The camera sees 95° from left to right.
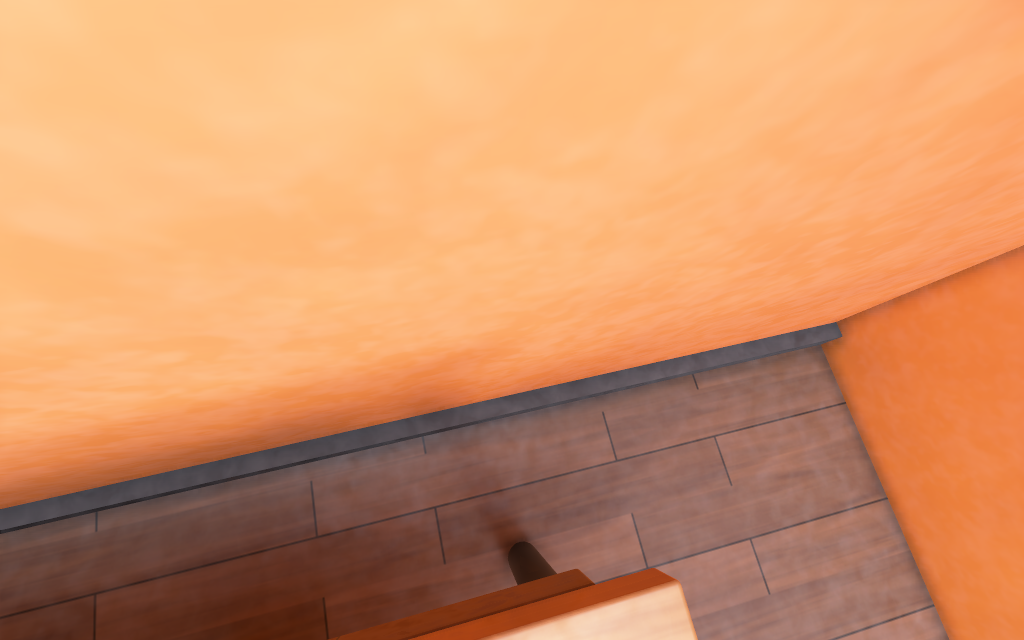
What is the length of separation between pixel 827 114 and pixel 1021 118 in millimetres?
192

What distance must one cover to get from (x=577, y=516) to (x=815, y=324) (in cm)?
74.8

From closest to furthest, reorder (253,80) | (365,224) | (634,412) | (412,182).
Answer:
(253,80) < (412,182) < (365,224) < (634,412)

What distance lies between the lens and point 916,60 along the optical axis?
240 mm

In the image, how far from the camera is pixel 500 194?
0.268m

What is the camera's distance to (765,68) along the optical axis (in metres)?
0.219

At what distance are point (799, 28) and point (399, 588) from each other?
113.3 cm

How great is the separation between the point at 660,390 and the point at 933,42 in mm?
1030

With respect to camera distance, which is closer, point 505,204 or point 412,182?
point 412,182

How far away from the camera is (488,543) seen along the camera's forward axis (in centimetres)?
105.3

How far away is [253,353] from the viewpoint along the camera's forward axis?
1.382 ft

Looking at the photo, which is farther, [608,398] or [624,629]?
[608,398]

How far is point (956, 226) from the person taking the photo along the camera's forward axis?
575 millimetres

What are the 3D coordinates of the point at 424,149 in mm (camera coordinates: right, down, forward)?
(-40, -79, 217)

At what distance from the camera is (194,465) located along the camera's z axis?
38.43 inches

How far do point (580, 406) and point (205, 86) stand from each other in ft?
3.551

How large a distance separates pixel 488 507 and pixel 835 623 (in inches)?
32.55

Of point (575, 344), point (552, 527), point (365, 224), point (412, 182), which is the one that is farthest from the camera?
point (552, 527)

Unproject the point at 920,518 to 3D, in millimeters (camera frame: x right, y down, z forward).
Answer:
(943, 458, 1084)

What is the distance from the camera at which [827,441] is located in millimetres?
1191

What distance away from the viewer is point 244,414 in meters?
0.641

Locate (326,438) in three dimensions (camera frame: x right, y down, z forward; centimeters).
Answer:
(-40.1, 25.6, 101.6)

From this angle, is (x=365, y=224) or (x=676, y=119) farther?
(x=365, y=224)
